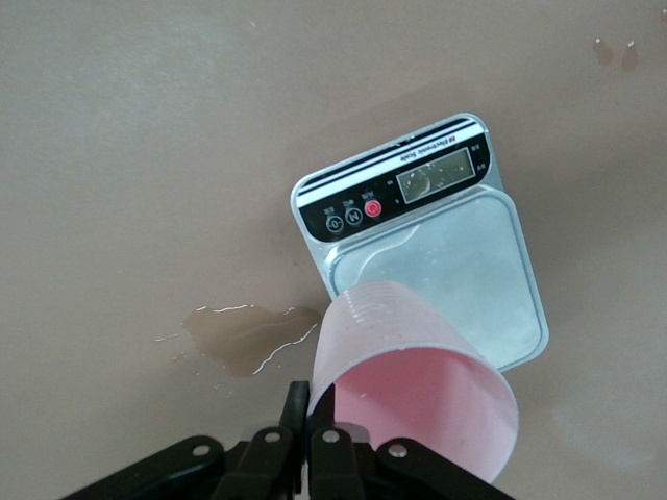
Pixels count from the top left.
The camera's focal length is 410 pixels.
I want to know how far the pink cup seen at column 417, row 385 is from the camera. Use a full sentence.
The distance from the camera to the pink cup seen at column 417, row 385 is 8.2 inches.
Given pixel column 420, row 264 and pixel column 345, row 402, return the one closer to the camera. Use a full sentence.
Between pixel column 420, row 264 and pixel column 345, row 402, the one more in the foreground is pixel column 345, row 402.
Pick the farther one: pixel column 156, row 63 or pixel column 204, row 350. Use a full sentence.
Ranking pixel column 156, row 63 and pixel column 204, row 350 by depth, the farther comes out as pixel column 204, row 350.
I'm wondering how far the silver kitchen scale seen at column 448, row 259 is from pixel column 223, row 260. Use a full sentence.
The real-world distance between pixel column 223, row 260 and the silver kitchen scale seen at column 448, row 259 is approximately 6.5 inches.
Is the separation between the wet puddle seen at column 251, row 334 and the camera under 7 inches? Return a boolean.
False
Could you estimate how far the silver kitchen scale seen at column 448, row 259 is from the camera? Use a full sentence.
The silver kitchen scale seen at column 448, row 259 appears at a camera distance of 11.2 inches.
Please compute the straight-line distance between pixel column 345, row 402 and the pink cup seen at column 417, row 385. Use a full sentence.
In the real scene, pixel column 345, row 402 and the pink cup seen at column 417, row 385 are separated by 1.5 inches, point to point.
